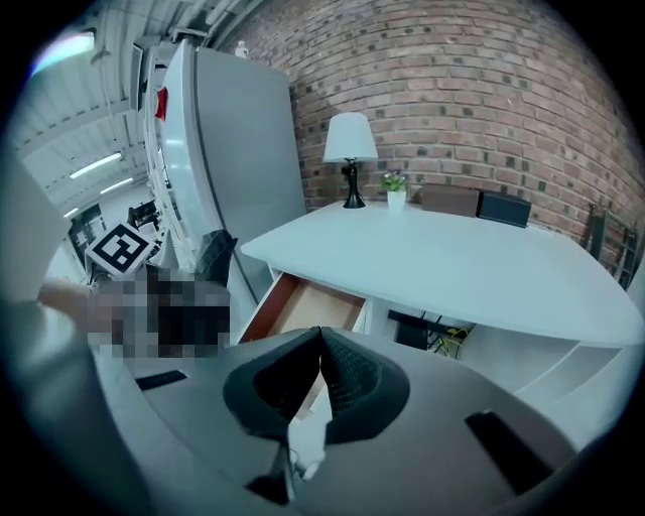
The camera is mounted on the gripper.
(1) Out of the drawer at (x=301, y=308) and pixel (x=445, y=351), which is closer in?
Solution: drawer at (x=301, y=308)
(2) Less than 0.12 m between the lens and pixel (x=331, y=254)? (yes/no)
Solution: No.
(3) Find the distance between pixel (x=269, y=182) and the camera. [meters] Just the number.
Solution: 0.599
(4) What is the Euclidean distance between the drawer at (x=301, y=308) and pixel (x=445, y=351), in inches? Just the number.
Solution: 32.5
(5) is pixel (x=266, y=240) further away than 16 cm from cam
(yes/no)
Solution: Yes.
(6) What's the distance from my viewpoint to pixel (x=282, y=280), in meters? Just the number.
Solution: 0.470
